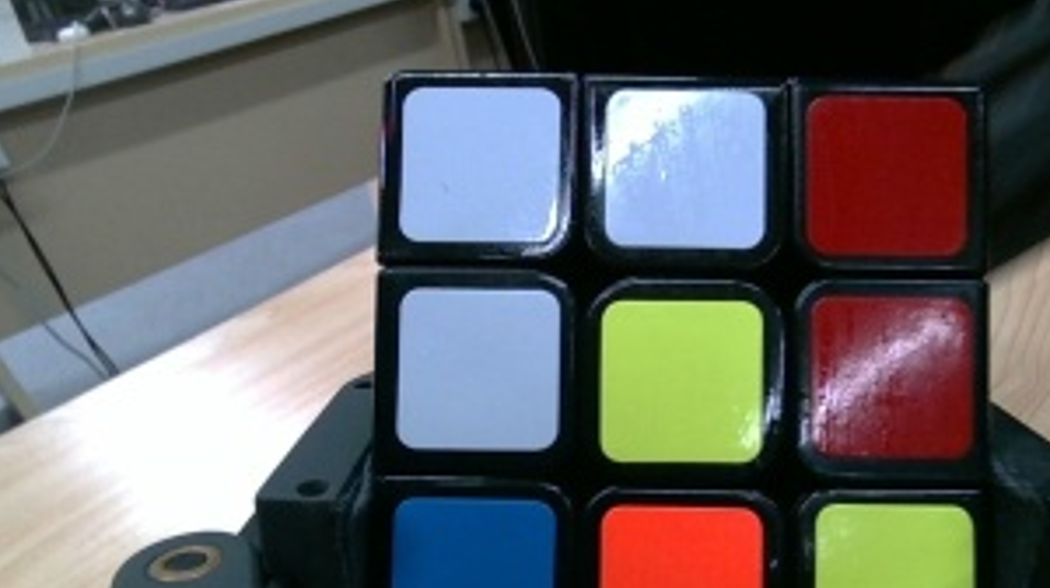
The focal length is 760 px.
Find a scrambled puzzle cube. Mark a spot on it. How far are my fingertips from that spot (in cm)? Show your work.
Where the fingertips would meet: at (637, 419), depth ≈ 11.2 cm
Scrambled puzzle cube: at (680, 502), depth ≈ 7.7 cm
Ahead = object depth - fingertip depth = 7.7 - 11.2 = -3.5 cm
Right of the fingertips ≈ 0.1 cm
Down from the fingertips ≈ 0.8 cm
Distance = √(ahead² + right² + down²) = √((-3.5)² + 0.1² + 0.8²) = 3.6 cm
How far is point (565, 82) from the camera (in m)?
0.076
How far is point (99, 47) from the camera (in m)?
1.271
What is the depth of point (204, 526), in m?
0.318
